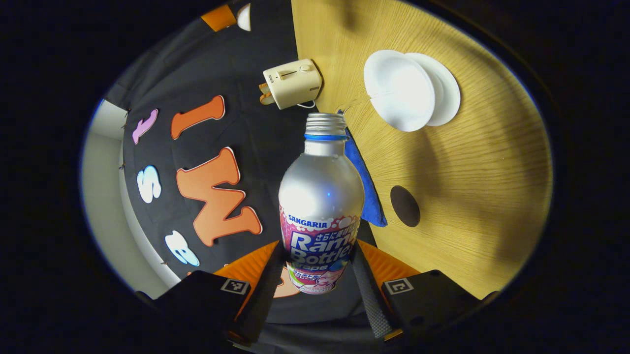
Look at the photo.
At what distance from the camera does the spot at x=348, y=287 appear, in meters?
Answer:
Depth: 0.500 meters.
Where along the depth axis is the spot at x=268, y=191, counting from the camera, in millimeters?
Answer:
I'd say 516 millimeters.
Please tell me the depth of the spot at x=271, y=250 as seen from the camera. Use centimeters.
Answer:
Around 12.2 centimeters.
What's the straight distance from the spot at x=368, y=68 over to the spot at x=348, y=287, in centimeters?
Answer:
~75.0 centimeters
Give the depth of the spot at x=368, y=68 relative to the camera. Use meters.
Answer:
The camera is 0.108 meters from the spot at x=368, y=68.
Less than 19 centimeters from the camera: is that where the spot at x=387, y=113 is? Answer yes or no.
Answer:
yes
